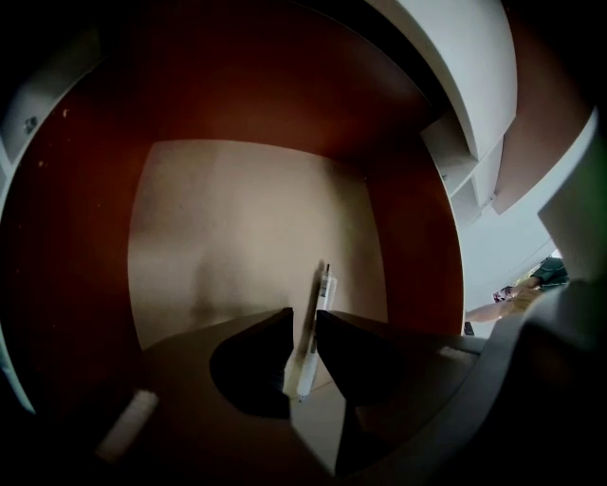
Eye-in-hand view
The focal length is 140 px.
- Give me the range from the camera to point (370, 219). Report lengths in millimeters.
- 184 millimeters
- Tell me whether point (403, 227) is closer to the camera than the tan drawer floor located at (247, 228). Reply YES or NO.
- NO
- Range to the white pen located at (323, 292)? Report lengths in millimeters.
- 129 millimeters
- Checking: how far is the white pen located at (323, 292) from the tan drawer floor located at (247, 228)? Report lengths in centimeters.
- 9.1 centimeters
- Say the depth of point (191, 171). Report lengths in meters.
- 0.104 meters
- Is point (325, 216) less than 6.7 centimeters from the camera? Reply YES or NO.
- NO
